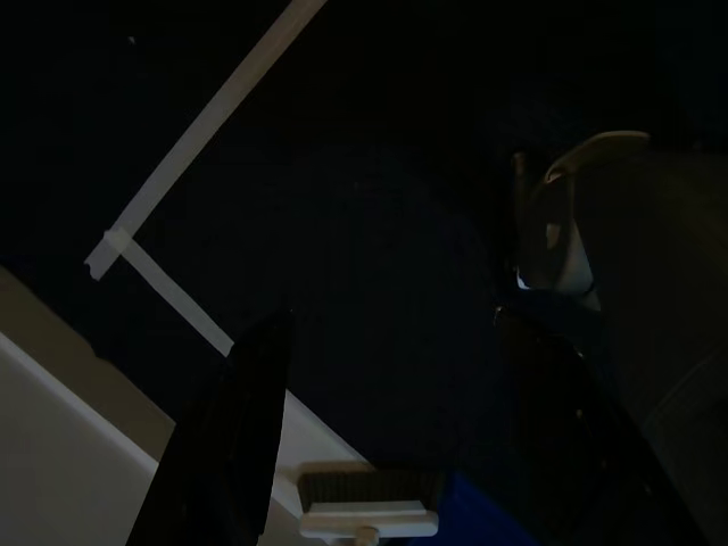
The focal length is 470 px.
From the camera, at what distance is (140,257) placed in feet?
2.383

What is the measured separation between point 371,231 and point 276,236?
14.3 centimetres

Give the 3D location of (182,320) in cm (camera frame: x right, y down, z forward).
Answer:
(-29.4, 7.7, 72.9)

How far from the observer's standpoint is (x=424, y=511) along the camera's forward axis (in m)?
0.782

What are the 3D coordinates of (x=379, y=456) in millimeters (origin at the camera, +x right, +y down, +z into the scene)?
(19, 318, 791)

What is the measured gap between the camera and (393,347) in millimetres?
730

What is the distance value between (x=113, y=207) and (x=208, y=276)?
0.176 meters

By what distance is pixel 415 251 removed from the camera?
26.93 inches

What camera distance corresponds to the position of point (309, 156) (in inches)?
26.02

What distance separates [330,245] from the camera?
69.0 cm

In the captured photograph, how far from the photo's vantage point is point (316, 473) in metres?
0.808

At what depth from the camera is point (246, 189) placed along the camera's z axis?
68.4 cm

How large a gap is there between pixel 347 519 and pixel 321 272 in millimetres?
425

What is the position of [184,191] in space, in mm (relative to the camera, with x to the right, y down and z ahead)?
(-278, -121, 699)

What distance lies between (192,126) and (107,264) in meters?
0.266

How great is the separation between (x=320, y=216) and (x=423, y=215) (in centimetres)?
15.1

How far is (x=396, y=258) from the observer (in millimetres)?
689

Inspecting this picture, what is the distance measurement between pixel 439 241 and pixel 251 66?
0.353 m
